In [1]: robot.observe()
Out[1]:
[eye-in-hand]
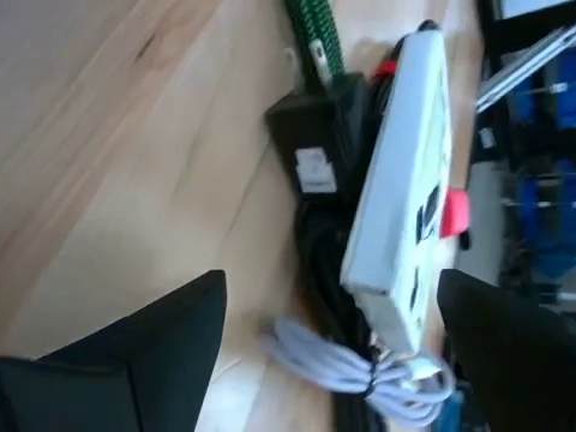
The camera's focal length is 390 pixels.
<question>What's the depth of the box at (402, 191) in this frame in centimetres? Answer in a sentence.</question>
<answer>That's 12.8 centimetres.</answer>
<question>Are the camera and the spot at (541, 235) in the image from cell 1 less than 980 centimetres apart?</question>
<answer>yep</answer>
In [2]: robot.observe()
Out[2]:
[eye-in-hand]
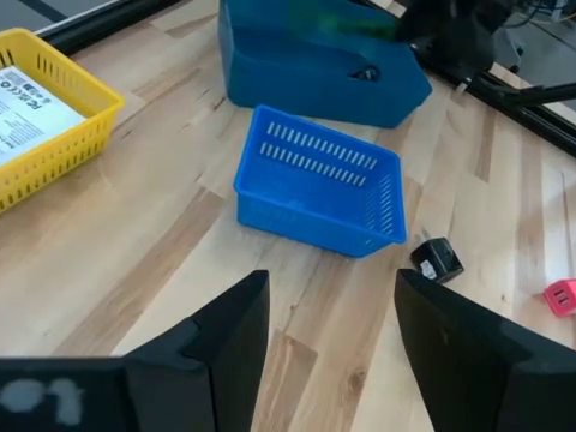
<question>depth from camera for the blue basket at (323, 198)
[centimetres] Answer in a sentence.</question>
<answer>The blue basket at (323, 198) sits about 40.6 centimetres away.</answer>
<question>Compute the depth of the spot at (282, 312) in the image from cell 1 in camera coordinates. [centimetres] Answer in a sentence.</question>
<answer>The camera is 15.4 centimetres from the spot at (282, 312) in the image from cell 1.</answer>
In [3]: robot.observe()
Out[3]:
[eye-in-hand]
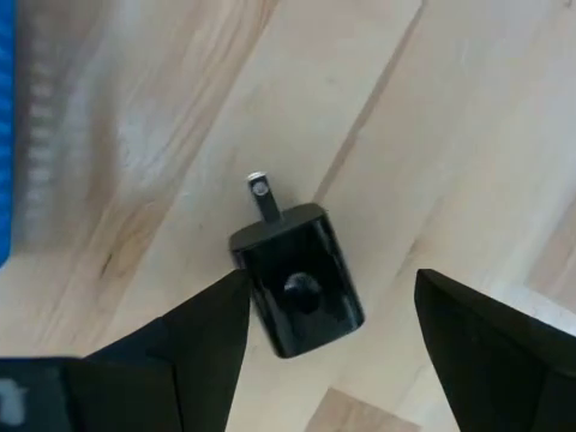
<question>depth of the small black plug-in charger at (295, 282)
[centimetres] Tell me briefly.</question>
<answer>About 12.1 centimetres from the camera.</answer>
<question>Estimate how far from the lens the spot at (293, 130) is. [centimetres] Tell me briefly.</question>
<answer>Close to 13.9 centimetres.</answer>
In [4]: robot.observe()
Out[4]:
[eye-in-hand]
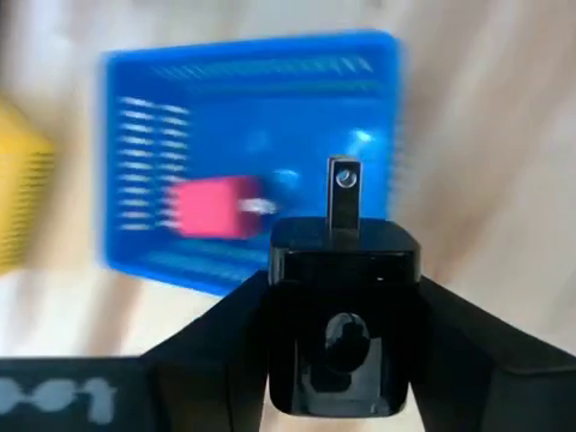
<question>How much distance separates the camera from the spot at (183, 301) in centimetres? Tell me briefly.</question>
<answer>Estimated at 26.7 centimetres.</answer>
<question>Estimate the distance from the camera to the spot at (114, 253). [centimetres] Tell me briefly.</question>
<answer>Close to 21.4 centimetres.</answer>
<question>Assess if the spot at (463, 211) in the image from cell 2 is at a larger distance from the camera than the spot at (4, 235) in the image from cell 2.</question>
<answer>yep</answer>
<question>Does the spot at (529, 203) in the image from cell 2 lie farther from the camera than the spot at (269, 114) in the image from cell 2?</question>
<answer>yep</answer>
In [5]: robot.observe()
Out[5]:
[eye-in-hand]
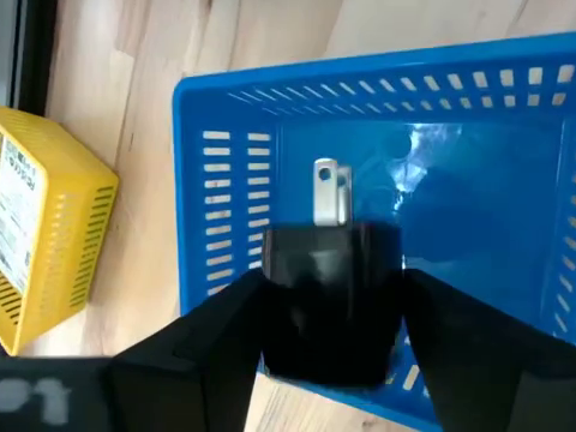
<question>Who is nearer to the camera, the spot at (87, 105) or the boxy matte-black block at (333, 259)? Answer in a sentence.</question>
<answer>The closer one is the boxy matte-black block at (333, 259).</answer>
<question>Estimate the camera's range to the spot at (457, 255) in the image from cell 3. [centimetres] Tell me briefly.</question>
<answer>Somewhere near 15.3 centimetres.</answer>
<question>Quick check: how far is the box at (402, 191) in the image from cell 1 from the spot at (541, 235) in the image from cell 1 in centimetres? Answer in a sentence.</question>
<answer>I get 498.3 centimetres.</answer>
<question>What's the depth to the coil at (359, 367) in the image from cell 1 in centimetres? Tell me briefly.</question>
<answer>Approximately 15.2 centimetres.</answer>
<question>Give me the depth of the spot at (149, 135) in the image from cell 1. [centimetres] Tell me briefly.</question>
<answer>Estimated at 10.8 centimetres.</answer>
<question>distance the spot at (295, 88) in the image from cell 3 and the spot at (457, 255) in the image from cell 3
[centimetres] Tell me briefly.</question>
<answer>approx 9.0 centimetres</answer>
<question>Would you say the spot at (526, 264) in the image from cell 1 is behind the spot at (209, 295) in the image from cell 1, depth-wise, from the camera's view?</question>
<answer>yep</answer>
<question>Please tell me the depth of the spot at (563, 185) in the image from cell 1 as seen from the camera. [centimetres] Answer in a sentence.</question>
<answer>It's 434.7 centimetres away.</answer>
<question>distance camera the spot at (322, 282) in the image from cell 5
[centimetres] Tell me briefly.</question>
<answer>Around 9.0 centimetres.</answer>
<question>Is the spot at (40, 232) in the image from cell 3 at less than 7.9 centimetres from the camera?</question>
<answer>nope</answer>
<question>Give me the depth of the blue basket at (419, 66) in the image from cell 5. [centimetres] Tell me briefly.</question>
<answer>Roughly 10.6 centimetres.</answer>
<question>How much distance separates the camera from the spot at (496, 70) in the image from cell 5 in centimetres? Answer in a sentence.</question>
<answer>I'd estimate 10.3 centimetres.</answer>
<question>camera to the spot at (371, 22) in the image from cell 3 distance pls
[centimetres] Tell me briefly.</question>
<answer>Estimated at 13.6 centimetres.</answer>
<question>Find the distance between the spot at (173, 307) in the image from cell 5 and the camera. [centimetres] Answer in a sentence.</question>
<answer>Its depth is about 26.6 centimetres.</answer>
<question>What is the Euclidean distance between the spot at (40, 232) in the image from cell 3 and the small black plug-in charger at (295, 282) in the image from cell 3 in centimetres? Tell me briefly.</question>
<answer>Roughly 9.0 centimetres.</answer>
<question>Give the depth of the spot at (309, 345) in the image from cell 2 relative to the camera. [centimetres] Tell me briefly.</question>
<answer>Estimated at 31.0 centimetres.</answer>
